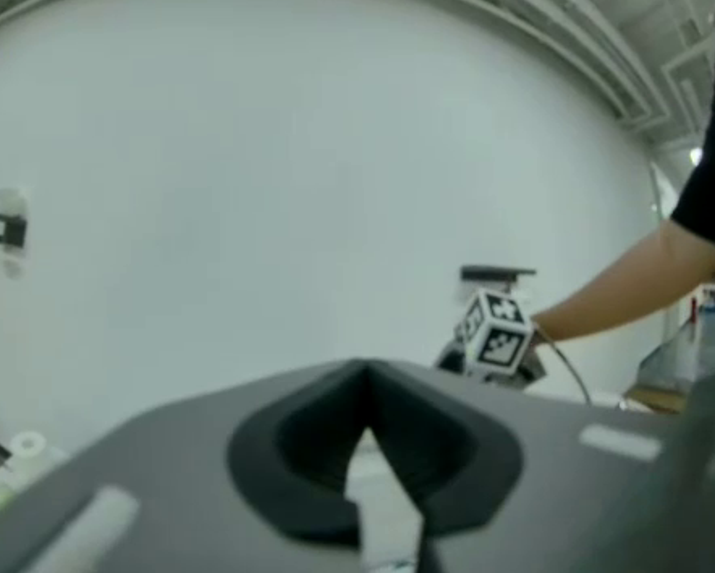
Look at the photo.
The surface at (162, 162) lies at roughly 53.8 centimetres from the camera.
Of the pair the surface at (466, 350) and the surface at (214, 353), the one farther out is the surface at (214, 353).
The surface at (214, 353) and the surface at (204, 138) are 61.2 centimetres apart.
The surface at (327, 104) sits 64.4 centimetres from the camera.
